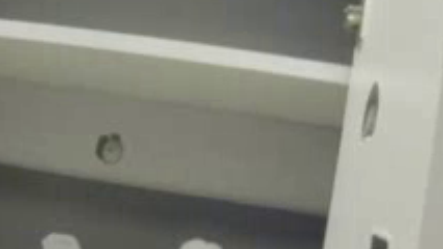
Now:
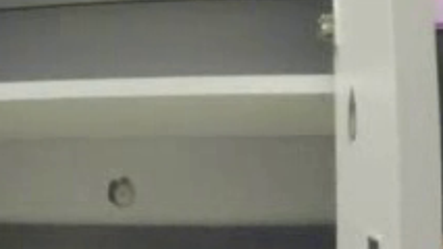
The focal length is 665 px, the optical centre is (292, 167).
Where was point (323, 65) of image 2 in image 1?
[342, 55]
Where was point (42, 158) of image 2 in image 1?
[36, 106]
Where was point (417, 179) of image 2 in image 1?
[440, 179]
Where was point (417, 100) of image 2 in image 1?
out of view
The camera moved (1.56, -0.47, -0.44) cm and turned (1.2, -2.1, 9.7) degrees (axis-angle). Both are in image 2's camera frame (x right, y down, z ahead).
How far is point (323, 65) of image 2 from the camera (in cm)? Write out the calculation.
In image 1: (342, 55)
Lens distortion: too large to triangulate
Depth ≈ 76.3 cm
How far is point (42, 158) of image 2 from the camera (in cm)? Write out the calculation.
In image 1: (36, 106)
Lens distortion: too large to triangulate
Depth ≈ 78.2 cm
